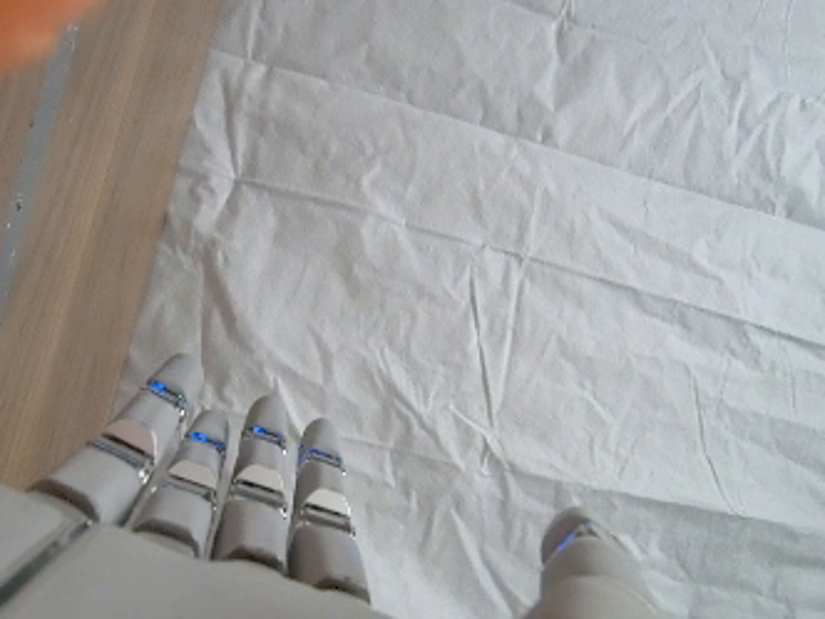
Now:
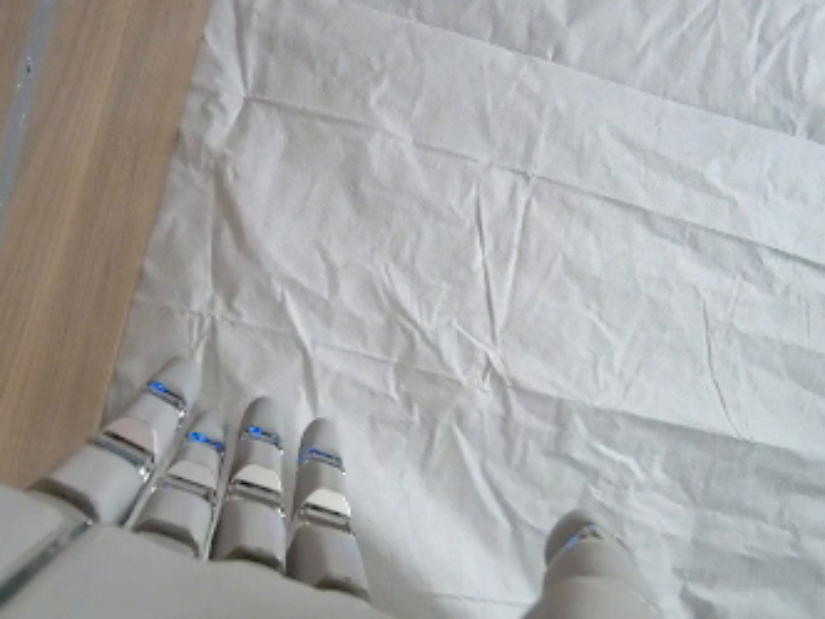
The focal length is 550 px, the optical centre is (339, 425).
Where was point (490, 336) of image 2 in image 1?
[487, 419]
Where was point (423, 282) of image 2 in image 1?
[419, 365]
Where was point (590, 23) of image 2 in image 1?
[577, 108]
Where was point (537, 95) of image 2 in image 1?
[528, 178]
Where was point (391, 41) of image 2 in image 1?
[382, 124]
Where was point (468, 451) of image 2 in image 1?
[466, 536]
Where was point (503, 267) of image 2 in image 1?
[498, 348]
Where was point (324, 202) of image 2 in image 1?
[317, 286]
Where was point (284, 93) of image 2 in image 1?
[275, 175]
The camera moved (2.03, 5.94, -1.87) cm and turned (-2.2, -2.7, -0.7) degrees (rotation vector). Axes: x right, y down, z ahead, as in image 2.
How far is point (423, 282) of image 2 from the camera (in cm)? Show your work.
Match in image 1: (419, 365)
Lens distortion: small, but non-square pixels can throw off triangulation
Estimated depth ≈ 55.2 cm
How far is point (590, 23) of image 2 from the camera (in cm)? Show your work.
Match in image 1: (577, 108)
Lens distortion: small, but non-square pixels can throw off triangulation
Estimated depth ≈ 56.4 cm
